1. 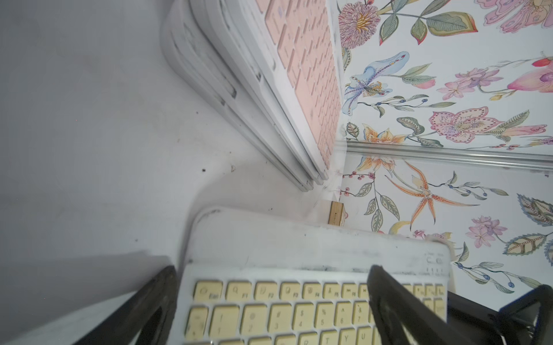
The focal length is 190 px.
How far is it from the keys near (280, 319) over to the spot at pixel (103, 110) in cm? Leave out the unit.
14.1
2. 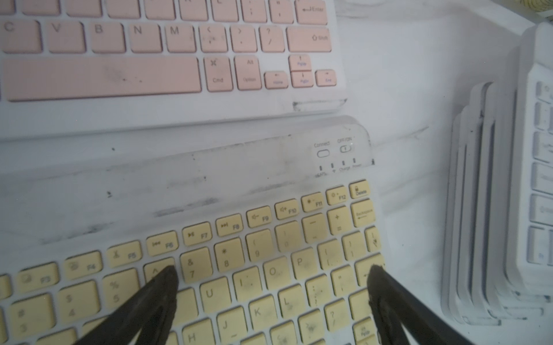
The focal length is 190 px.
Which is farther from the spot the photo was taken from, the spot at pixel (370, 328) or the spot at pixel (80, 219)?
spot at pixel (370, 328)
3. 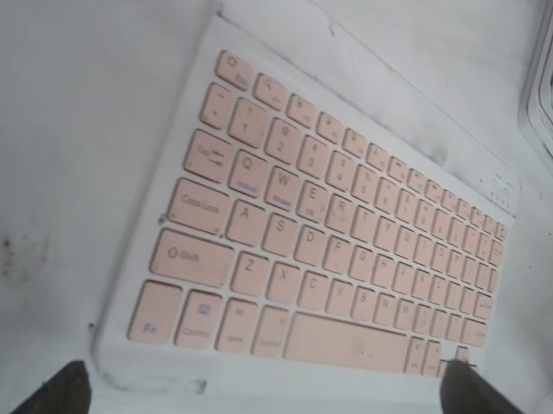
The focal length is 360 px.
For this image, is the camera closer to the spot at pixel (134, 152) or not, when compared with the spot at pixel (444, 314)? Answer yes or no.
Yes.
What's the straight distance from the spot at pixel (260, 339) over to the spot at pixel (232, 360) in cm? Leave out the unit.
1.4
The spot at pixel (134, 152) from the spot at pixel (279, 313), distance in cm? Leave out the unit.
8.6
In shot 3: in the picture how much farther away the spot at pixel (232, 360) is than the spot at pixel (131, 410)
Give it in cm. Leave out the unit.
2.0
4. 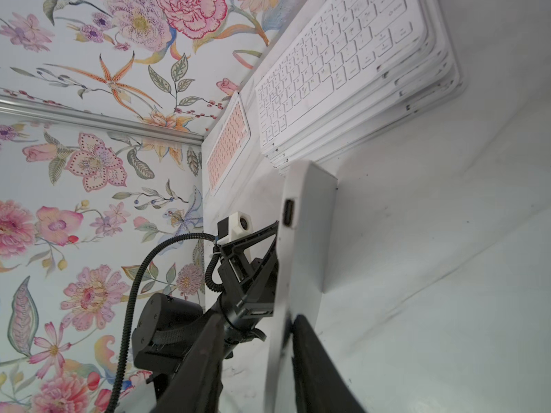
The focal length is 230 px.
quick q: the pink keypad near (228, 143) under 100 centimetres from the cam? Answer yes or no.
Yes.
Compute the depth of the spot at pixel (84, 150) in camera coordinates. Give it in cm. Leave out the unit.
61.8
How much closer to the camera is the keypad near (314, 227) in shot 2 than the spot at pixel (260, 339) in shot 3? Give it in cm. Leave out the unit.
3.6
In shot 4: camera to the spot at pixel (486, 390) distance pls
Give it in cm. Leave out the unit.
19.5
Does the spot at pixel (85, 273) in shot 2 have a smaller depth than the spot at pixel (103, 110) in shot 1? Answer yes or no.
No.
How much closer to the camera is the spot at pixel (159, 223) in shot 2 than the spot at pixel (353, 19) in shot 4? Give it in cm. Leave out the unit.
15.0
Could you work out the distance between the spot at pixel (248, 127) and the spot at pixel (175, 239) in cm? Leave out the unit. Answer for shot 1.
7.5
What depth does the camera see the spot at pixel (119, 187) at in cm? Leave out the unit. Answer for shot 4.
65.7
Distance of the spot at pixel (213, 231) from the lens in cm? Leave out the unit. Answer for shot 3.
13.5
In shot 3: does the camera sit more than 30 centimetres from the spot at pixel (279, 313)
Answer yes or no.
No.
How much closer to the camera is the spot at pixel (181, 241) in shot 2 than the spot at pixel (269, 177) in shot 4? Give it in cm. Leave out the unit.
33.4
